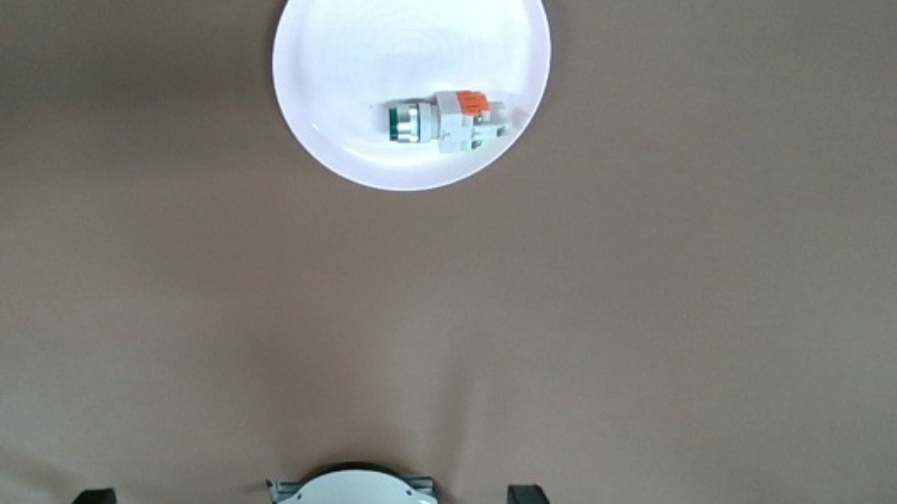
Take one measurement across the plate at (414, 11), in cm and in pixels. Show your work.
Real size ≈ 18.4 cm
Opposite edges: (273, 56), (548, 56)
Size in the image = 548 - 273 = 275 px
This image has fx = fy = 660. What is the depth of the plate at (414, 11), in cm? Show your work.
Distance = focal length × real size / size in the image = 660 × 18.4 / 275 = 44.2 cm
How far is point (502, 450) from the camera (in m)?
0.720
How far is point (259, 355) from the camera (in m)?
0.625
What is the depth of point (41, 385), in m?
0.649
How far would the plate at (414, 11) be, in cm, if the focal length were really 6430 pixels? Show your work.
Distance = focal length × real size / size in the image = 6430 × 18.4 / 275 = 430.2 cm
